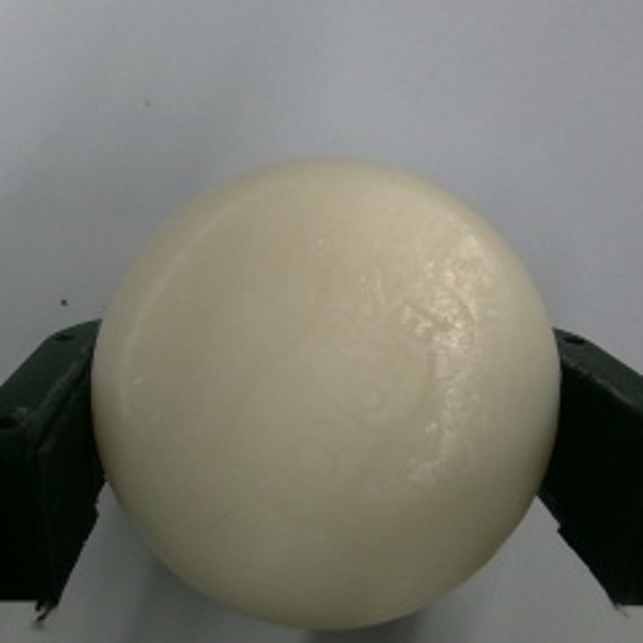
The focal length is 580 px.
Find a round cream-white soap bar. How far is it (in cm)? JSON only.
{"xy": [325, 376], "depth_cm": 7.1}
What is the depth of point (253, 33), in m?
0.127
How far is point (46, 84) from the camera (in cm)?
12.7
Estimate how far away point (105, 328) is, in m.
0.078
